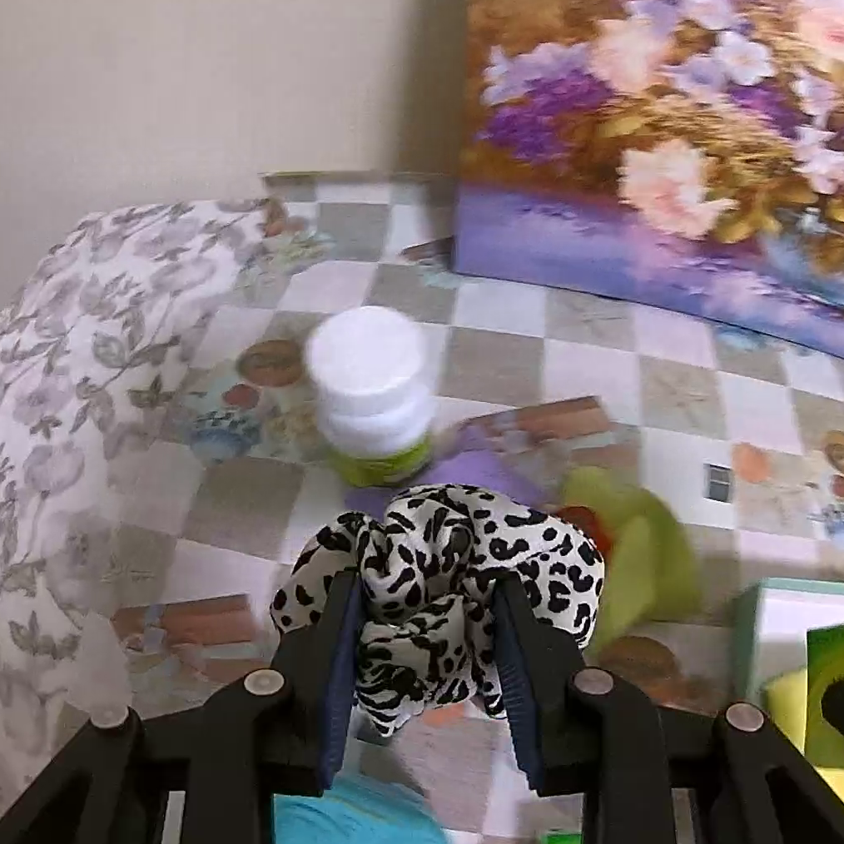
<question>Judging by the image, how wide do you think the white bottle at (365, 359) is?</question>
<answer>It's about 48 millimetres across.</answer>
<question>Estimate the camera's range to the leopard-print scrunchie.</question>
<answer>Around 113 millimetres.</answer>
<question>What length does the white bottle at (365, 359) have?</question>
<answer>It's about 86 millimetres long.</answer>
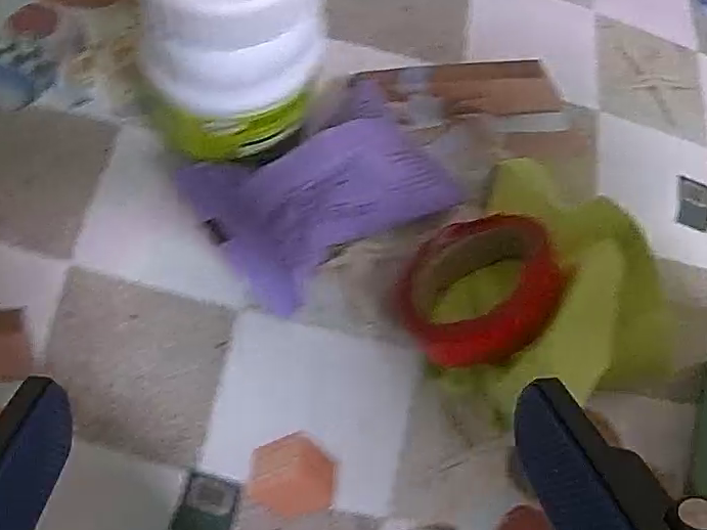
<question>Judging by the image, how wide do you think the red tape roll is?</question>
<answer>It's about 54 millimetres across.</answer>
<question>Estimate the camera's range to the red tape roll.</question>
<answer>Around 214 millimetres.</answer>
